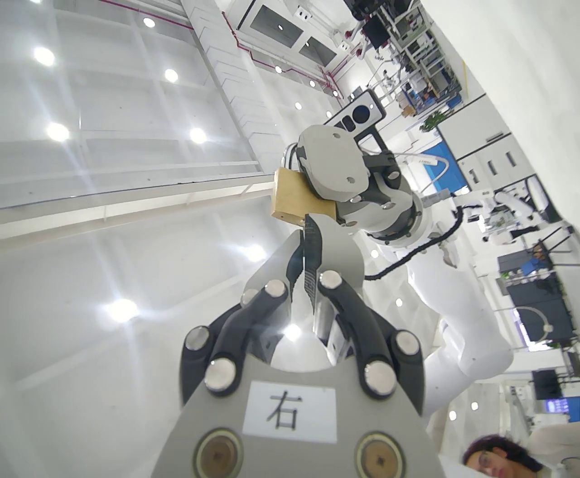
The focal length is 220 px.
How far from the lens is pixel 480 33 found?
0.300 metres

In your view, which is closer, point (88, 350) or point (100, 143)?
point (88, 350)

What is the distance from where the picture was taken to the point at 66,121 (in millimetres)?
2422

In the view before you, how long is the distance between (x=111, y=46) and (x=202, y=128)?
6.019 ft

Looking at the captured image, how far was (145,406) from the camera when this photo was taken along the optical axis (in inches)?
75.30

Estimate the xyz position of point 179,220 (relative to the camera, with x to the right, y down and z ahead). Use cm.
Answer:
(-147.4, -8.2, 275.8)

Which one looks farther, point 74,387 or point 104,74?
point 104,74

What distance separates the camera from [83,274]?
78.18 inches

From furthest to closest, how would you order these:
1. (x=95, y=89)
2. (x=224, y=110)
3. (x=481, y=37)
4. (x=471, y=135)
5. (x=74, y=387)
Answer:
1. (x=224, y=110)
2. (x=95, y=89)
3. (x=74, y=387)
4. (x=471, y=135)
5. (x=481, y=37)

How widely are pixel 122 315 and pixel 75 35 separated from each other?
13.313 feet

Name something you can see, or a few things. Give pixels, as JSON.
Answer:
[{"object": "padlock", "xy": [293, 194]}]

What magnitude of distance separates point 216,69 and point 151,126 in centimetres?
198.2

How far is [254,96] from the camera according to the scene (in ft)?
14.444

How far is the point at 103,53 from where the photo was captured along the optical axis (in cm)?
293.9

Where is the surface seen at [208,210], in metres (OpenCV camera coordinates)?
(-1.190, -0.232, 3.036)

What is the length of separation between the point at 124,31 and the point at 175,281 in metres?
4.266

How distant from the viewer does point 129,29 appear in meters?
3.336

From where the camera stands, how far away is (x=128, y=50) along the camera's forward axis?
10.594 feet
